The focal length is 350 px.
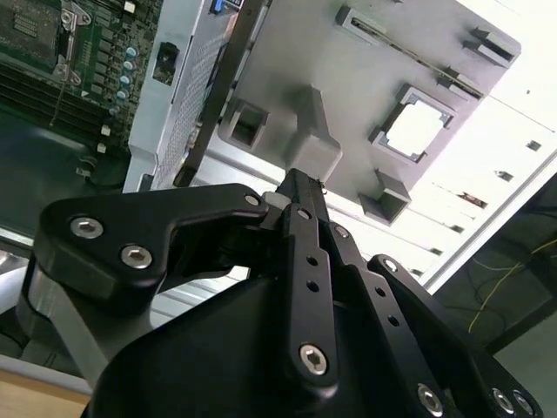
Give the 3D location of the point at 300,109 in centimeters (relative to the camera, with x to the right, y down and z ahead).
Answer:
(2.2, -9.1, 32.0)

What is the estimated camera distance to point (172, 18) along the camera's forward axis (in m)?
0.157

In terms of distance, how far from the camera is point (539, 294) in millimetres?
1558

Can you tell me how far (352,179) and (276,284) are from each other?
30.7 cm

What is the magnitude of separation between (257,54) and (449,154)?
0.225 meters

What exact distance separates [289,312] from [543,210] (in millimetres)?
1491

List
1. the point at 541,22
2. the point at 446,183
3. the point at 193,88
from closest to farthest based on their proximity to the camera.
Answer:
1. the point at 193,88
2. the point at 541,22
3. the point at 446,183

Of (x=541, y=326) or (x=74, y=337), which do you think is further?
(x=541, y=326)

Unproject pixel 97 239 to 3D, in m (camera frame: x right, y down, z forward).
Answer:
(-0.037, 0.007, 0.070)

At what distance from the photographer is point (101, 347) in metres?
0.063

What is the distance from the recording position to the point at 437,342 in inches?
3.67

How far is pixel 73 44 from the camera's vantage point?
0.303 m

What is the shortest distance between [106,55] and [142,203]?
28.0 cm

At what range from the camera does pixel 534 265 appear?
4.626 ft

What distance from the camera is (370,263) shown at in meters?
0.118

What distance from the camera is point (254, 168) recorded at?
1.257 ft

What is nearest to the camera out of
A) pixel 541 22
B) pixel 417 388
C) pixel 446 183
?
pixel 417 388

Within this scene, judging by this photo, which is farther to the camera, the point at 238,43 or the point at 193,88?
the point at 238,43

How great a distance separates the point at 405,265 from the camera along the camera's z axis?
0.448m

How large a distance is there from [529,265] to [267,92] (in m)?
1.547

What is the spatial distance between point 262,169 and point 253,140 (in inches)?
2.57

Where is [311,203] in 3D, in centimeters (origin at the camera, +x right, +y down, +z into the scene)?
(1.3, -0.2, 13.5)

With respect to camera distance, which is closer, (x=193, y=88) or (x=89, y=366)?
(x=89, y=366)
